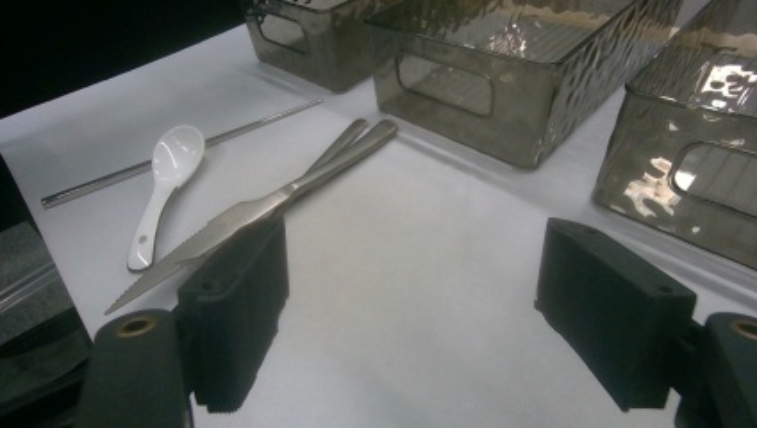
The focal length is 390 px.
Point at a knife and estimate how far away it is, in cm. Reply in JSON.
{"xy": [249, 211], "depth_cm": 24.9}
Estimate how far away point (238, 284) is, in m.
0.07
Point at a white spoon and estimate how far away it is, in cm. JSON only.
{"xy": [179, 148], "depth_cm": 31.6}
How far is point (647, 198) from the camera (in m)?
0.21
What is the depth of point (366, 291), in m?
0.21
